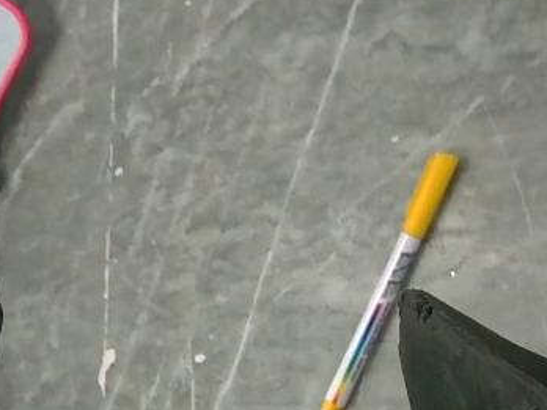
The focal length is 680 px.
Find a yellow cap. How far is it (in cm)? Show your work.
Position in the image: (436, 176)
Endpoints: (411, 234), (447, 152)
Span in the image = sqrt((447 - 411)**2 + (234 - 152)**2) = 90 px
Physical span ~ 4.2 cm
Distance from the camera = focal length * physical span / span in the image = 680 * 4.2 / 90 = 31.7 cm
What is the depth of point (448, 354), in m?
0.114
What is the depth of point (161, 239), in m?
0.439
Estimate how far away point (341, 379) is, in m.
0.339
